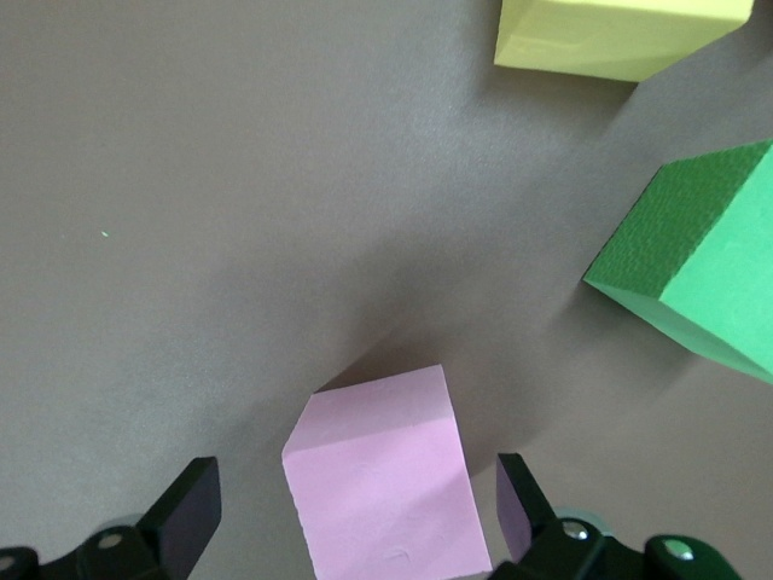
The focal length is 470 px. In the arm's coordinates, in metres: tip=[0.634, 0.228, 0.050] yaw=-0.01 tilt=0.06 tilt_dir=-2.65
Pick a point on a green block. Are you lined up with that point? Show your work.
Green block: pixel (685, 262)
Where the gripper would land: (358, 462)
Error right in the image ≈ 0.104 m
Error up in the image ≈ 0.070 m
Image right, in the arm's axes = (cos(yaw), sin(yaw)) = (cos(-0.01), sin(-0.01)) = (1.000, -0.010)
Image up, in the arm's axes = (-sin(yaw), cos(yaw)) = (0.010, 1.000)
Move = error right × image right + error up × image up = 0.104 × (1.000, -0.010) + 0.070 × (0.010, 1.000) = (0.105, 0.069) m
Target = tip + move = (0.634, 0.228) + (0.105, 0.069) = (0.739, 0.297) m
Distance to move = √(0.105² + 0.069²) = 0.126 m
Lined up (within 0.02 m)? 0.126 ≥ 0.02, so no
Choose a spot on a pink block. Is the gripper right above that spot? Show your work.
Pink block: pixel (371, 456)
Where the gripper would land: (358, 462)
Error right in the image ≈ 0.006 m
Error up in the image ≈ 0.006 m
Image right, in the arm's axes = (cos(yaw), sin(yaw)) = (cos(-0.01), sin(-0.01)) = (1.000, -0.010)
Image up, in the arm's axes = (-sin(yaw), cos(yaw)) = (0.010, 1.000)
Move = error right × image right + error up × image up = 0.006 × (1.000, -0.010) + 0.006 × (0.010, 1.000) = (0.006, 0.006) m
Target = tip + move = (0.634, 0.228) + (0.006, 0.006) = (0.640, 0.234) m
Distance to move = √(0.006² + 0.006²) = 0.008 m
Lined up (within 0.02 m)? 0.008 < 0.02, so yes
